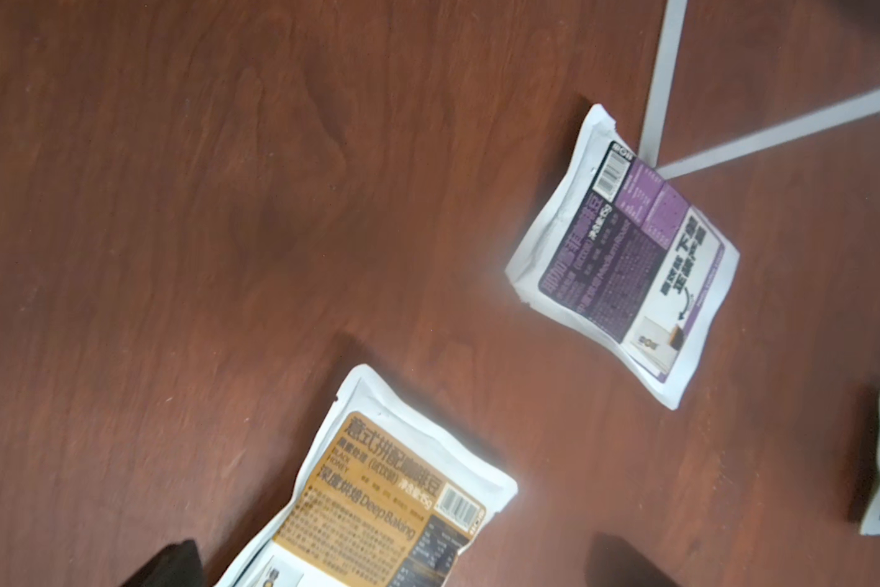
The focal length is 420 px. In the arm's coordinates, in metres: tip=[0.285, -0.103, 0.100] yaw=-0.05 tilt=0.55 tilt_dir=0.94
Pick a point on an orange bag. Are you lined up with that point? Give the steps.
Orange bag: at (366, 533)
Where the gripper would land: (340, 450)
Offset right in the picture ≈ 0.011 m
Offset up in the picture ≈ -0.033 m
Picture right, in the arm's axes = (cos(yaw), sin(yaw)) = (cos(-0.05), sin(-0.05)) = (0.999, -0.050)
Picture up, in the arm's axes = (-sin(yaw), cos(yaw)) = (0.050, 0.999)
Move = offset right × picture right + offset up × picture up = 0.011 × (0.999, -0.050) + (-0.033) × (0.050, 0.999) = (0.009, -0.034) m
Target = tip + move = (0.285, -0.103) + (0.009, -0.034) = (0.294, -0.137) m
Distance to move = √(0.009² + (-0.034)²) = 0.035 m
Lined up (within 0.02 m)? 0.035 ≥ 0.02, so no
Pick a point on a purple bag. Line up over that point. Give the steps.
Purple bag: at (629, 256)
Where the gripper would land: (340, 450)
Offset right in the picture ≈ 0.140 m
Offset up in the picture ≈ 0.075 m
Picture right, in the arm's axes = (cos(yaw), sin(yaw)) = (cos(-0.05), sin(-0.05)) = (0.999, -0.050)
Picture up, in the arm's axes = (-sin(yaw), cos(yaw)) = (0.050, 0.999)
Move = offset right × picture right + offset up × picture up = 0.140 × (0.999, -0.050) + 0.075 × (0.050, 0.999) = (0.144, 0.068) m
Target = tip + move = (0.285, -0.103) + (0.144, 0.068) = (0.429, -0.035) m
Distance to move = √(0.144² + 0.068²) = 0.159 m
Lined up before moving (within 0.02 m)? 0.159 ≥ 0.02, so no
